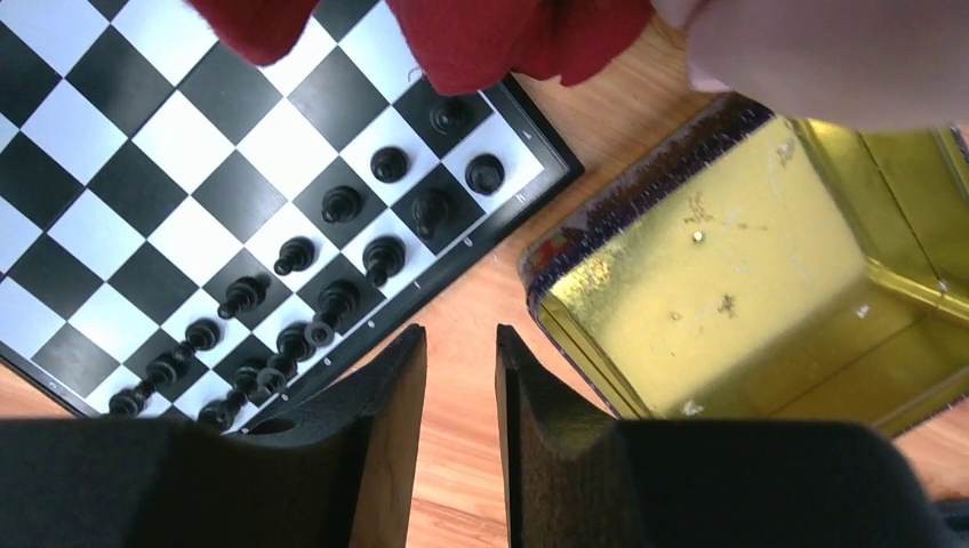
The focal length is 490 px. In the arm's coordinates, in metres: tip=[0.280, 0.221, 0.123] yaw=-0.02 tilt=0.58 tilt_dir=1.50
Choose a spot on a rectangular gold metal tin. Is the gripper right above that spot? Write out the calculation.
Rectangular gold metal tin: pixel (731, 262)
Going straight down, the gripper lands at: (461, 260)
Error right in the picture: about 0.137 m
Error up in the picture: about -0.005 m
Picture right, in the arm's axes = (cos(yaw), sin(yaw)) = (cos(-0.02), sin(-0.02)) = (1.000, -0.020)
Picture up, in the arm's axes = (-sin(yaw), cos(yaw)) = (0.020, 1.000)
Move = error right * picture right + error up * picture up = 0.137 * (1.000, -0.020) + (-0.005) * (0.020, 1.000) = (0.137, -0.008) m
New position = tip + move = (0.280, 0.221) + (0.137, -0.008) = (0.417, 0.213) m
Distance to move = sqrt(0.137^2 + (-0.008)^2) = 0.137 m
Lined up (within 0.02 m)? 0.137 >= 0.02, so no
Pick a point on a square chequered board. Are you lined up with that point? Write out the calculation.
Square chequered board: pixel (137, 148)
Going straight down, the gripper lands at: (461, 260)
Error right in the picture: about -0.140 m
Error up in the picture: about 0.051 m
Picture right, in the arm's axes = (cos(yaw), sin(yaw)) = (cos(-0.02), sin(-0.02)) = (1.000, -0.020)
Picture up, in the arm's axes = (-sin(yaw), cos(yaw)) = (0.020, 1.000)
Move = error right * picture right + error up * picture up = -0.140 * (1.000, -0.020) + 0.051 * (0.020, 1.000) = (-0.139, 0.054) m
New position = tip + move = (0.280, 0.221) + (-0.139, 0.054) = (0.141, 0.275) m
Distance to move = sqrt((-0.139)^2 + 0.054^2) = 0.149 m
Lined up (within 0.02 m)? 0.149 >= 0.02, so no
